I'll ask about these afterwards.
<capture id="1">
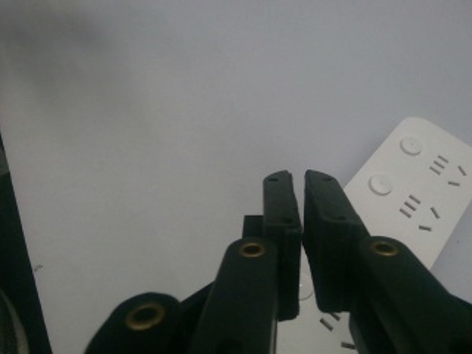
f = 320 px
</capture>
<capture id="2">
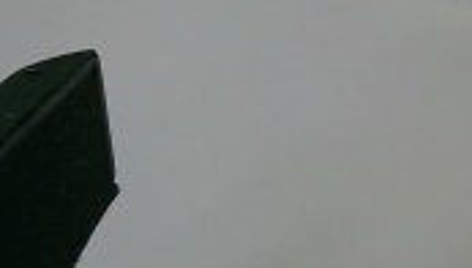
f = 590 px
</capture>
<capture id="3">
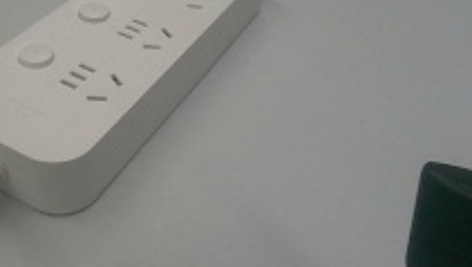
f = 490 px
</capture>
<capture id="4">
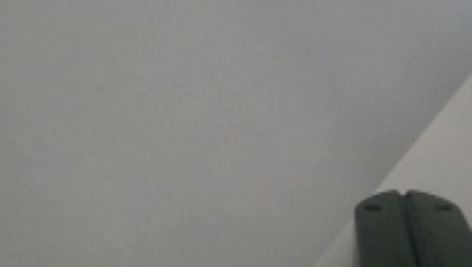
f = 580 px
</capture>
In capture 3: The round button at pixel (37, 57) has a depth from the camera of 19.4 cm.
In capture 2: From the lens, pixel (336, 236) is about 22.5 cm away.
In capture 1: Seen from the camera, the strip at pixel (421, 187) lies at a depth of 20.0 cm.
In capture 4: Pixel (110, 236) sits 15.0 cm from the camera.
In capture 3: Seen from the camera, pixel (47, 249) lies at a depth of 17.0 cm.
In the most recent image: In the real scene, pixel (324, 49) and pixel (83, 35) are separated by 6.5 cm, point to point.
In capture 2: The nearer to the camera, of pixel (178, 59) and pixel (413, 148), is pixel (413, 148).
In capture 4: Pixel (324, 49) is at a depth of 15.9 cm.
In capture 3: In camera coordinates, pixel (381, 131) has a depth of 25.9 cm.
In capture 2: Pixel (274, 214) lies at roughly 24.0 cm from the camera.
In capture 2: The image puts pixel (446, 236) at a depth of 21.4 cm.
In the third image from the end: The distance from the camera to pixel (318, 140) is 26.5 cm.
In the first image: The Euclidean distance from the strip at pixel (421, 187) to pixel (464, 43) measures 23.1 cm.
